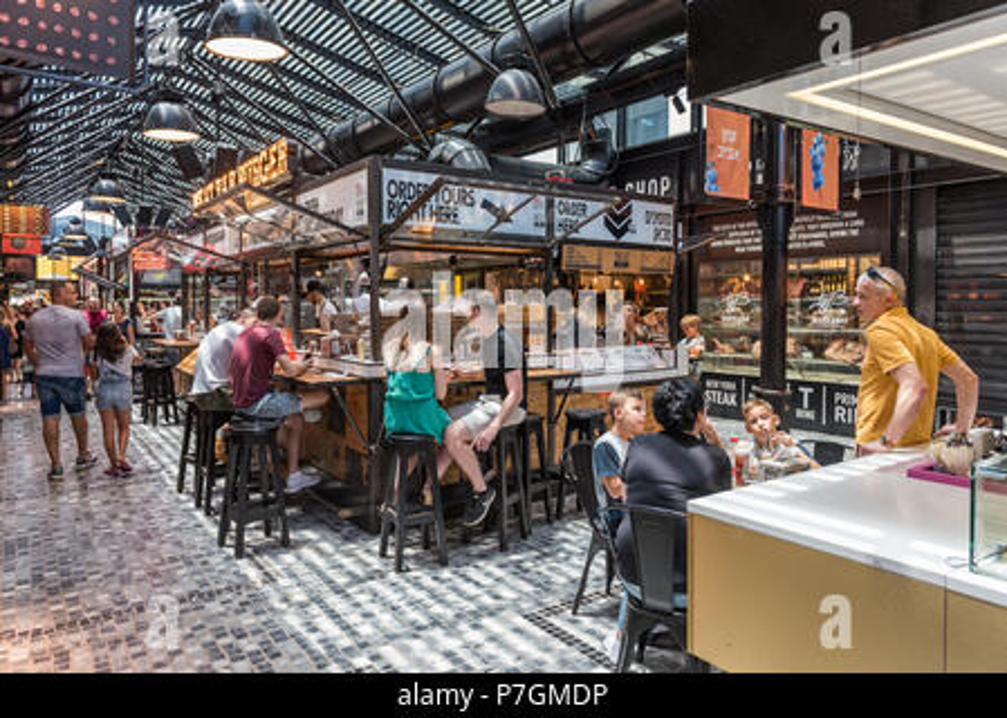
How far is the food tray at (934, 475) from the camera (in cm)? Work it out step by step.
Opposite edges: (907, 470), (970, 481)
Actual size ≈ 22.8 cm
Apparent size = √((970 - 907)² + (481 - 470)²) = 64 px
Focal length ≈ 700 px
Depth = focal length · actual size / apparent size = 700 · 22.8 / 64 = 249.4 cm
